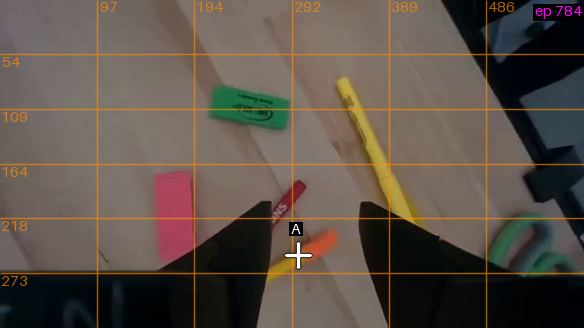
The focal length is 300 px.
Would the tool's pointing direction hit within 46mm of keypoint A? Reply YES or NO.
NO
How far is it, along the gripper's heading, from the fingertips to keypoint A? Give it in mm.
54mm
